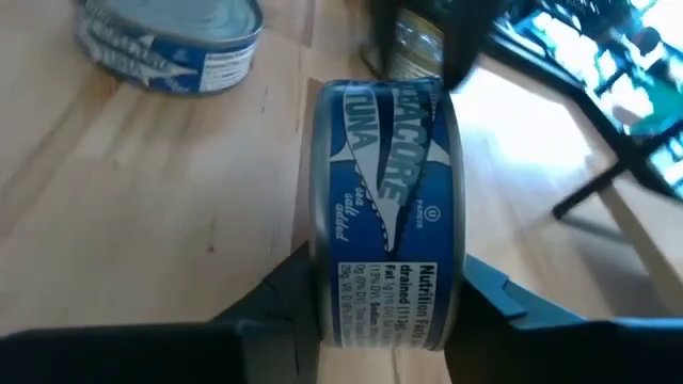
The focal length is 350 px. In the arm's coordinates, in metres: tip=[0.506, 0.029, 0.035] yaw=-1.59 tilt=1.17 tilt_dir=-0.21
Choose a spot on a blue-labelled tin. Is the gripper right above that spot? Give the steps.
Blue-labelled tin: pixel (385, 213)
Going straight down, the gripper lands at: (381, 251)
Offset right in the image ≈ -0.017 m
Offset up in the image ≈ -0.014 m, ignoring height (the point only appears above the landing spot because of the viewpoint)
Image right, in the arm's axes = (cos(yaw), sin(yaw)) = (cos(-1.59), sin(-1.59)) = (-0.019, -1.000)
Image up, in the arm's axes = (-sin(yaw), cos(yaw)) = (1.000, -0.019)
Move = offset right · image right + offset up · image up = -0.017 · (-0.019, -1.000) + (-0.014) · (1.000, -0.019) = (-0.014, 0.017) m
Goal = tip + move = (0.506, 0.029) + (-0.014, 0.017) = (0.492, 0.046) m
Length of the move = √((-0.014)² + 0.017²) = 0.022 m
Lined up (within 0.02 m)? 0.022 ≥ 0.02, so no
